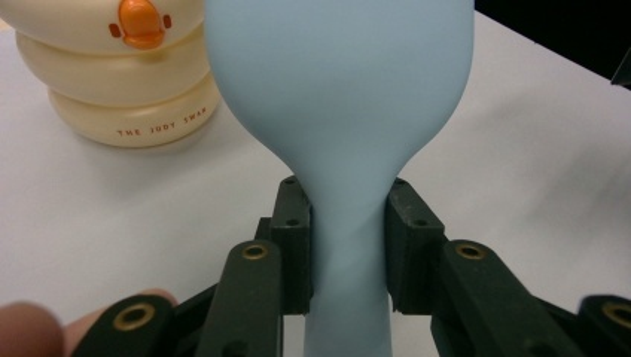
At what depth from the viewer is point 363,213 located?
83mm

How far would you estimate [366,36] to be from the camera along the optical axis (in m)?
0.072

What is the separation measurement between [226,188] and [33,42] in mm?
118

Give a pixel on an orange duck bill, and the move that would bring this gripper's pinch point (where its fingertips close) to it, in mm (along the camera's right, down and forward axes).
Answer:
(139, 23), offset (-87, -76, 28)

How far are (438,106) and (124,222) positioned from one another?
17.2 centimetres

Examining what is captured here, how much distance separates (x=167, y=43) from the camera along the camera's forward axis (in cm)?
15.8

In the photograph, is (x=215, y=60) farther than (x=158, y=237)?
No

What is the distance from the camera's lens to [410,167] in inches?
9.38

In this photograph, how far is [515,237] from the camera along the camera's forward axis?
0.213 metres

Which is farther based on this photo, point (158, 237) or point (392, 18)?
point (158, 237)

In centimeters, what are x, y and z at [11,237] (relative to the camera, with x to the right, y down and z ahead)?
(-15.4, 3.0, 16.2)

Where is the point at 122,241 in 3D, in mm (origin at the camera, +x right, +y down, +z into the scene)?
(-102, 33, 170)

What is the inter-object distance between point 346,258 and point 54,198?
181 millimetres

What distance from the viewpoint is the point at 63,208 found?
0.576 feet

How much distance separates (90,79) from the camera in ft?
0.521

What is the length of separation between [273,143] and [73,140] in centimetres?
18.9

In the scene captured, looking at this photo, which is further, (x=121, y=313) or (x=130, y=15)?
(x=130, y=15)

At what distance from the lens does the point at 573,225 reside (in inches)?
8.93
